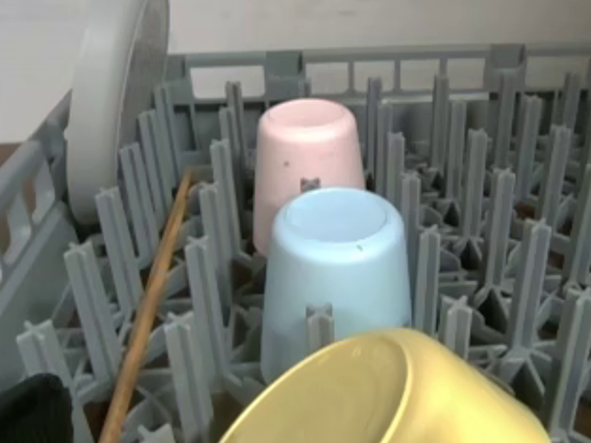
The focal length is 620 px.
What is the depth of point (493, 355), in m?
0.33
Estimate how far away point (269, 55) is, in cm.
50.2
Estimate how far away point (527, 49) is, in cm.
54.4
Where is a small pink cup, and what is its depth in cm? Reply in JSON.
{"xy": [308, 157], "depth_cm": 35.4}
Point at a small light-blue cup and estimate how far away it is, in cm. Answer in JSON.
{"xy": [335, 272], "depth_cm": 25.0}
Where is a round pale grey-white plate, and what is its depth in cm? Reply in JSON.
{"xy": [116, 55], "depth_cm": 34.1}
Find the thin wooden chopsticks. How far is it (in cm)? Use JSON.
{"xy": [138, 340], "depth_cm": 31.9}
